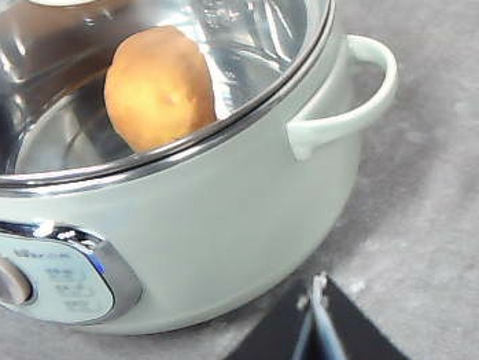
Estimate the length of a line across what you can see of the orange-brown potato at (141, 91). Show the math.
Actual span ≈ 6.0 cm
Edges: (106, 103), (206, 70)
Span in pixels = √((206 - 106)² + (103 - 70)²) = 105 px
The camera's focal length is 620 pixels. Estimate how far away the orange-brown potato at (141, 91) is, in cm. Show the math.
Depth = focal length × actual span / span in pixels = 620 × 6.0 / 105 = 35.4 cm
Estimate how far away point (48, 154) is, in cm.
40.3
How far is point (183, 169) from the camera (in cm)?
25.9
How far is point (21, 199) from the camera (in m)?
0.256
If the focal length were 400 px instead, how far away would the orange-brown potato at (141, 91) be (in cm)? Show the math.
Depth = focal length × actual span / span in pixels = 400 × 6.0 / 105 = 22.9 cm
